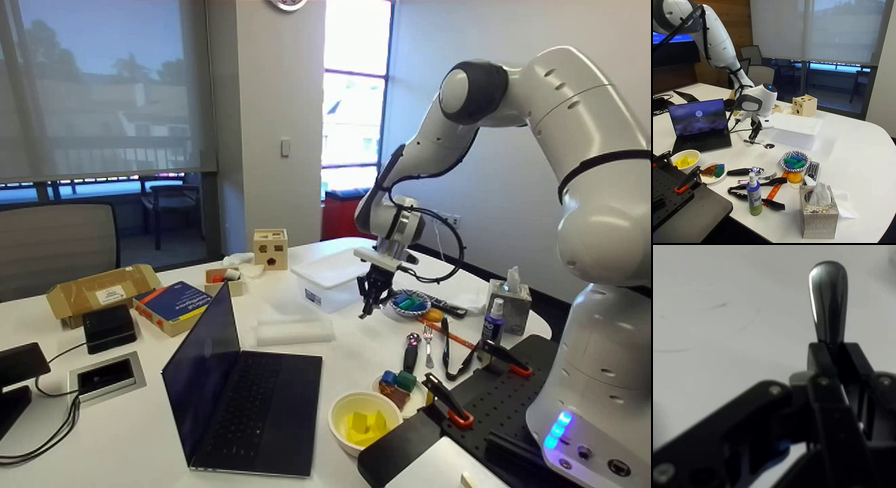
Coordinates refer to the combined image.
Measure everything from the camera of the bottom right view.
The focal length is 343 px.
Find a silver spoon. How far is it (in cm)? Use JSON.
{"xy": [828, 294], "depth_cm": 17.1}
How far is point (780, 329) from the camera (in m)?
0.263
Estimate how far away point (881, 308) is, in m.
0.273
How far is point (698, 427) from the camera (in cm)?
10.1
